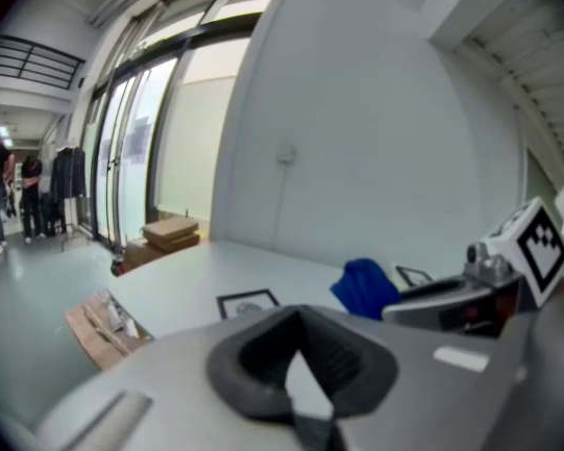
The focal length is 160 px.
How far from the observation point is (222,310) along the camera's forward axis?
0.33 metres

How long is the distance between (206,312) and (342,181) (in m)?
0.72

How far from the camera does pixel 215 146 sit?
43.46 inches

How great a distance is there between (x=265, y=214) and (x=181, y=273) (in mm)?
473

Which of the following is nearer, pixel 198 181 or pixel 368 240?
pixel 368 240

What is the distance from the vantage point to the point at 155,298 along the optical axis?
32.9cm

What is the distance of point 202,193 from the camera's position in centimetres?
119.1

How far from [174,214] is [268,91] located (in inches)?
49.32

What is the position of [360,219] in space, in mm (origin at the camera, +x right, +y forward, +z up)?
(373, 697, 31)

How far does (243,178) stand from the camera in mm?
805

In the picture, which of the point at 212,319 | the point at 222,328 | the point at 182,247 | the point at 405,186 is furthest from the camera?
the point at 182,247

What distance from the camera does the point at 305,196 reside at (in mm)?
749

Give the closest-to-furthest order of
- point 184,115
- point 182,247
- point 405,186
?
point 405,186
point 182,247
point 184,115

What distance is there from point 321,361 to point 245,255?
0.65 metres

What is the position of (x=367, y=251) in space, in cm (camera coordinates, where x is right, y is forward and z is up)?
(42.1, 70.5, -13.0)

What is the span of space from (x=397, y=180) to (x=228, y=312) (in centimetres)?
85.2

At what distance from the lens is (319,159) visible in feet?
2.32

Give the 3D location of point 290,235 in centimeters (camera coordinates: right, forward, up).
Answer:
(4.2, 79.6, -5.3)

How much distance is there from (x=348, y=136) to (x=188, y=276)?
2.880 ft

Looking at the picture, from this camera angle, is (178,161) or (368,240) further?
(178,161)

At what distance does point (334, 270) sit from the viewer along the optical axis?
2.153ft

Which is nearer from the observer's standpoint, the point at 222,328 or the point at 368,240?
the point at 222,328

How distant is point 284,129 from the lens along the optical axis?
72.3 cm
